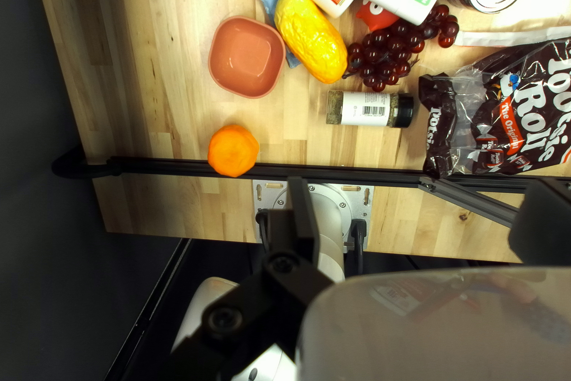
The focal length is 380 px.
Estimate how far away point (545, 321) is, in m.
0.067
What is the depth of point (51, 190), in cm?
60.0
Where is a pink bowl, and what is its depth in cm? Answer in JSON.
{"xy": [247, 56], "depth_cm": 49.6}
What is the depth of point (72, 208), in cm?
64.8
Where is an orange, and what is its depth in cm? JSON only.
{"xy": [234, 150], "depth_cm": 52.0}
